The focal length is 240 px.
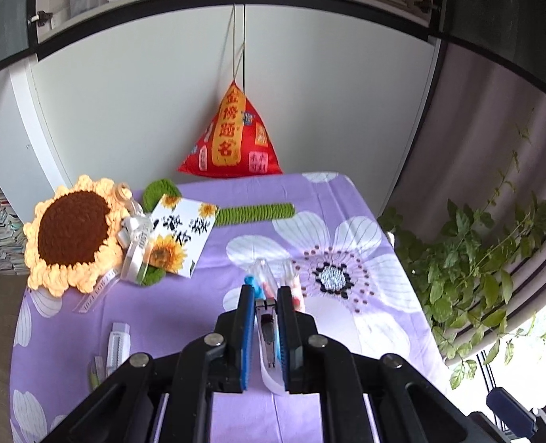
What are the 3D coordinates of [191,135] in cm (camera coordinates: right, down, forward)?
(-19.2, -20.8, 53.3)

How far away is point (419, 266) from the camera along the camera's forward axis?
1.562 ft

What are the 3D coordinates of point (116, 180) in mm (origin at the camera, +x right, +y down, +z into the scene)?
(-427, -117, 561)

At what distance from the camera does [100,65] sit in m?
0.339

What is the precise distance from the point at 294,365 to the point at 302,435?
17.9cm

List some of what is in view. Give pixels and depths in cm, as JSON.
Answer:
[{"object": "white utility knife", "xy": [118, 345], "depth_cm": 19.5}, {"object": "crochet sunflower", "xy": [73, 235], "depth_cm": 22.9}, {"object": "green crochet stem", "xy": [255, 213], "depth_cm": 33.3}, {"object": "sunflower card", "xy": [178, 235], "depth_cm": 28.7}, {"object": "dark pen", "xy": [267, 331], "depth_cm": 12.1}, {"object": "red pouch", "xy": [233, 139], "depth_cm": 42.8}]

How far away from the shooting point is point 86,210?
25.4 cm

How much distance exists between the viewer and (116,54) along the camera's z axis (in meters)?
0.338

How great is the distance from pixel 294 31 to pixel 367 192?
0.587 metres

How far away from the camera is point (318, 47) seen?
434 millimetres

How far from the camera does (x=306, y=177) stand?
0.424 m

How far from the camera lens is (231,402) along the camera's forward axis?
18.3 centimetres

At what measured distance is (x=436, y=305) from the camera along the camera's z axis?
1.235ft

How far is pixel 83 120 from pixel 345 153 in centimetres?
71.0

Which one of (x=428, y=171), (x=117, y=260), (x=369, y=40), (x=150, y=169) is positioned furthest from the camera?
(x=428, y=171)

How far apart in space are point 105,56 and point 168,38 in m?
0.146

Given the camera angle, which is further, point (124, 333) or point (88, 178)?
point (88, 178)

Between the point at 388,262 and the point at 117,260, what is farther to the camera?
the point at 388,262
